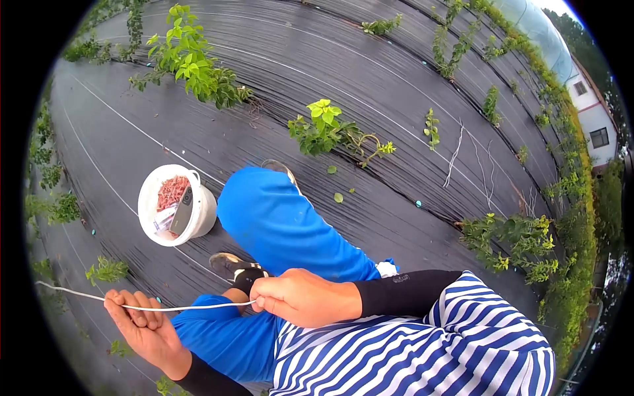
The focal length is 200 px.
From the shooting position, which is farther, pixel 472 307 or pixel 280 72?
pixel 280 72

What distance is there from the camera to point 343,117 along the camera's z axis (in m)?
0.798

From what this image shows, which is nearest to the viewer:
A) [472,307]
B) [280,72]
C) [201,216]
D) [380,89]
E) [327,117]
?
[472,307]

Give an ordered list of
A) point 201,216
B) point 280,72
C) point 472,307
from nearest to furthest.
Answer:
1. point 472,307
2. point 201,216
3. point 280,72

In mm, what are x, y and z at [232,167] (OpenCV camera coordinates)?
(-383, -136, 719)

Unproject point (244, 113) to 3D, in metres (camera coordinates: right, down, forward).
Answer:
(-0.361, -0.372, 0.739)

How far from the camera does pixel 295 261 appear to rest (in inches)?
12.27

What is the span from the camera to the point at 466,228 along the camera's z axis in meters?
0.769

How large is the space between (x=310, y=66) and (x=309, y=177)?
56.4 cm

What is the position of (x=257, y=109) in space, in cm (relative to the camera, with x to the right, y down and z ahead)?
(-30.6, -38.6, 74.7)

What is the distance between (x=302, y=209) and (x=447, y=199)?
83.3 centimetres

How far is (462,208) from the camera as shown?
88.9 centimetres

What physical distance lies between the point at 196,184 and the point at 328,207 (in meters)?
0.486

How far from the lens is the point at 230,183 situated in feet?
0.976

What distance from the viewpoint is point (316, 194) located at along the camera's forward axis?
0.777 m

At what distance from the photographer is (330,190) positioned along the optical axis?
31.02 inches

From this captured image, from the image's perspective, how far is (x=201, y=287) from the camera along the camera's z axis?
63.4 centimetres

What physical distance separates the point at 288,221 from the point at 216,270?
53.2cm

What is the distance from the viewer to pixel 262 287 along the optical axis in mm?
219

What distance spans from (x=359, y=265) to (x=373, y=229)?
1.424 ft

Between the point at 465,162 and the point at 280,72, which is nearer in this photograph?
the point at 280,72

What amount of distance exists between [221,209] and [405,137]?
0.855m

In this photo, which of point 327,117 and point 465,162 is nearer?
point 327,117
